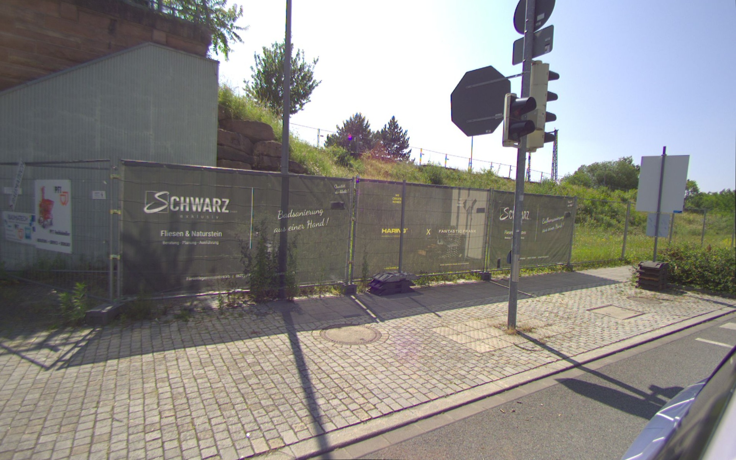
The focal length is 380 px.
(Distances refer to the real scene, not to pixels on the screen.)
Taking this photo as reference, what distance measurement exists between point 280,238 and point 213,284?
1.17m

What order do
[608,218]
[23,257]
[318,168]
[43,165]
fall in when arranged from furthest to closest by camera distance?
[608,218], [318,168], [23,257], [43,165]

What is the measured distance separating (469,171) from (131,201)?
35601 millimetres

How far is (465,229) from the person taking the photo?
8.12m

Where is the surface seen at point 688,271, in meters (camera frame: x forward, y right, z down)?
(8.44, 7.22, 0.98)

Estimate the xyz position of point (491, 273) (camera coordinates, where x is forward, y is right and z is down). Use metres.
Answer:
(8.55, 2.89, 1.04)

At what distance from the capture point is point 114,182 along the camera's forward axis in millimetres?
4881

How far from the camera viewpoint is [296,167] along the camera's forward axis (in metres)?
11.3

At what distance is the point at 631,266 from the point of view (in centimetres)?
1132

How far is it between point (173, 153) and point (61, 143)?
1997 millimetres

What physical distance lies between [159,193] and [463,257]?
19.2ft

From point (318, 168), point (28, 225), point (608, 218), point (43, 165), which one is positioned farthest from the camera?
point (608, 218)

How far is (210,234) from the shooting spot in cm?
547

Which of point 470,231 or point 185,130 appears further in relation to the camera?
point 185,130

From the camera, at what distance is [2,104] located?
691cm

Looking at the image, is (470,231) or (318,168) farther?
(318,168)

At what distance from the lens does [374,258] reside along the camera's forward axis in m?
7.03

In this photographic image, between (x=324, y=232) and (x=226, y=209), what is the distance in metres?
1.61

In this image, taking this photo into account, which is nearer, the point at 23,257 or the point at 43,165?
the point at 43,165

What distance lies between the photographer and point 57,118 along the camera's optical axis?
7382 millimetres

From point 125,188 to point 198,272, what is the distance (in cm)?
142

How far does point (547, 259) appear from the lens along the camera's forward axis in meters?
9.93

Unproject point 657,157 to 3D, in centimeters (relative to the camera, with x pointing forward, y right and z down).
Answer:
(835, 648, -144)
